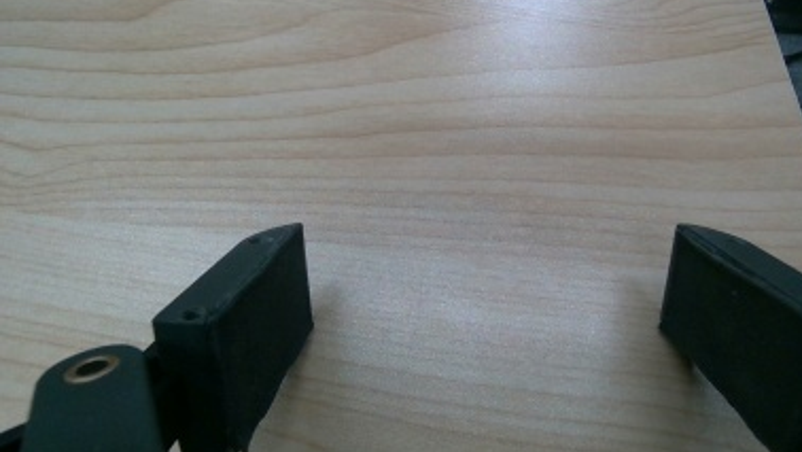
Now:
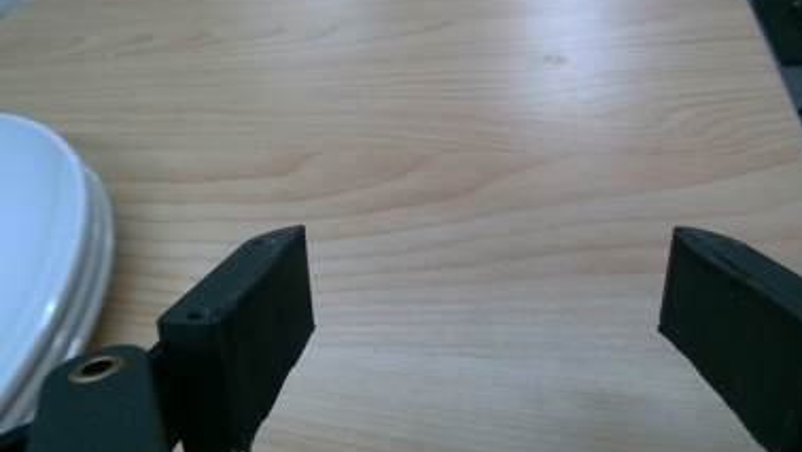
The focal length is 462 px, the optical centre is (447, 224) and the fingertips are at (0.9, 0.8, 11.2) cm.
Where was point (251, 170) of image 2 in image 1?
[86, 12]
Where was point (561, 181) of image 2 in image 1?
[481, 49]
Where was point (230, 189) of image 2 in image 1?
[52, 33]
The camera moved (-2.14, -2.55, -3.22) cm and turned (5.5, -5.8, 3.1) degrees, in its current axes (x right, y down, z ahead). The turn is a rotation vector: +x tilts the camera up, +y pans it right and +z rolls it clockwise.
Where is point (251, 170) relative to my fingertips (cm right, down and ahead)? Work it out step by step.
Match in image 1: (86, 12)
Lens distortion: small
Corrected for the turn = (86, 12) rotated by (-5.5, 5.8, -3.1) degrees = (158, 92)
Disparity in x = 158 - 251 = -93 px
Pixels from centre = 158 - 447 = -289 px
Depth = (focal length * move right - pixels from centre * move ahead) / disparity = (462 * (-2.14) - (-289) * (-3.22)) / (-93) = (-988.68 - 930.58) / (-93) = -1919.26 / (-93) = 20.6 cm
Right of the camera = (x - centre x) * depth / focal length = (251 - 447) * 20.6 / 462 = -8.7 cm
Down from the camera = (y - centre y) * depth / focal length = (170 - 224) * 20.6 / 462 = -2.4 cm
From the fingertips = (right, down, depth) - fingertips = (-8.7, -2.4, 20.6) - (0.9, 0.8, 11.2) = (-9.6, -3.2, 9.4) cm
Between the fingers? no
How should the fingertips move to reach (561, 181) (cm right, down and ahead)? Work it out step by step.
Match in image 1: (481, 49)
Lens distortion: small
Corrected for the turn = (481, 49) rotated by (-5.5, 5.8, -3.1) degrees = (519, 94)
Disparity in y = 94 - 181 = -87 px
Pixels from centre = 94 - 224 = -130 px
Depth = (focal length * move down - pixels from centre * move ahead) / disparity = (462 * (-2.55) - (-130) * (-3.22)) / (-87) = (-1178.1 - 418.6) / (-87) = -1596.7 / (-87) = 18.4 cm
Right of the camera = (x - centre x) * depth / focal length = (561 - 447) * 18.4 / 462 = 4.5 cm
Down from the camera = (y - centre y) * depth / focal length = (181 - 224) * 18.4 / 462 = -1.7 cm
From the fingertips = (right, down, depth) - fingertips = (4.5, -1.7, 18.4) - (0.9, 0.8, 11.2) = (3.6, -2.5, 7.2) cm
Between the fingers? no
